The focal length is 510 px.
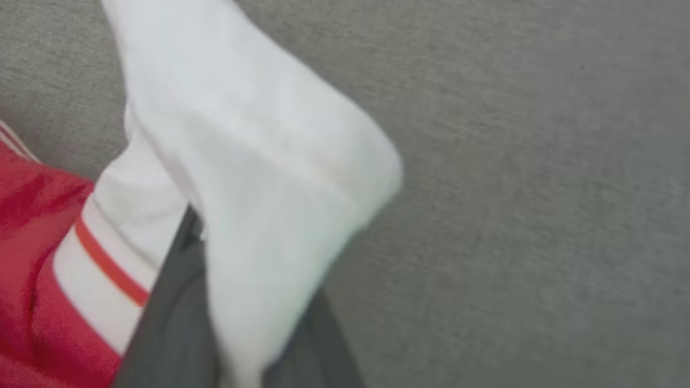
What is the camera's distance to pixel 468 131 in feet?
0.640

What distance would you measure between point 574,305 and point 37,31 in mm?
222

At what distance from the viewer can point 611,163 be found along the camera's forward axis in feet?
0.661

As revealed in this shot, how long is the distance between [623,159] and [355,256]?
0.104 metres

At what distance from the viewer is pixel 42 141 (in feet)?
0.553

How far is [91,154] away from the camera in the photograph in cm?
17.1

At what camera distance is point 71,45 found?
0.581 ft

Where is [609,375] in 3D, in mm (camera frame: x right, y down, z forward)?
(84, 58, 188)

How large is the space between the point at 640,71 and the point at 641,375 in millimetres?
109

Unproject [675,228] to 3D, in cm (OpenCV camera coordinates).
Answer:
(11.3, 1.1, 20.1)

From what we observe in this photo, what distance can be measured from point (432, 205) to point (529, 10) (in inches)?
3.53

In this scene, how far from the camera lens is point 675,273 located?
0.198 meters

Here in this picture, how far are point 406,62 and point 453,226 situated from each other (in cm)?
6.3

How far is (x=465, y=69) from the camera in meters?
0.200

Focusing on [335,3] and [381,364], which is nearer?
[381,364]

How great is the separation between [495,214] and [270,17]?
0.360ft

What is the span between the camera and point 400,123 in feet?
0.626

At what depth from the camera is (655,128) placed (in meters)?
0.208

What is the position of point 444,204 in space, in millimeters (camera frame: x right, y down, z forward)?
(33, 3, 188)
